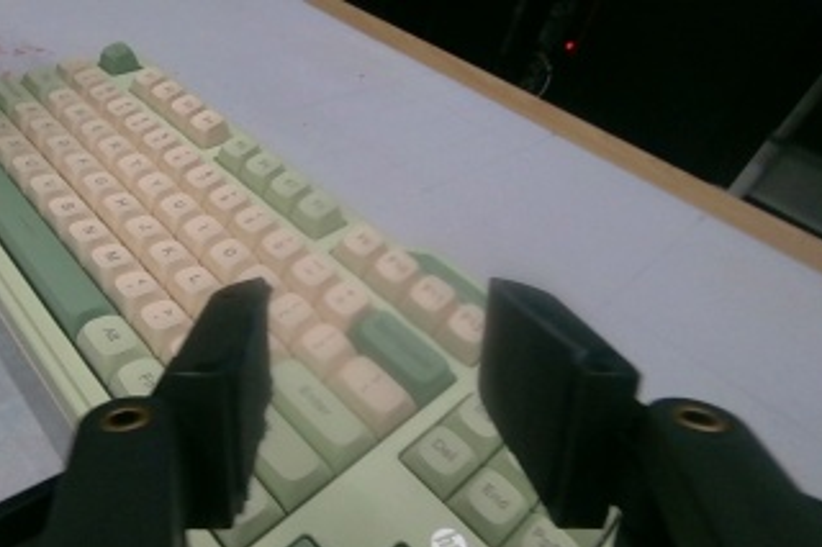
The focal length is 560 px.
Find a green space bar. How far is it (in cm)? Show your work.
Location: (75, 301)
Edge pixels: (11, 257), (50, 229)
Span in the image = √((50 − 11)² + (257 − 229)²) = 48 px
True span ≈ 1.8 cm
Depth = focal length × true span / span in the image = 560 × 1.8 / 48 = 21.0 cm
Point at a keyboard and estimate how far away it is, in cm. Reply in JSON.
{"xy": [116, 204], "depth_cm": 23.5}
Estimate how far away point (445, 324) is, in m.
0.203
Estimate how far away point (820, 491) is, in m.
0.222
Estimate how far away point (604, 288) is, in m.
0.295
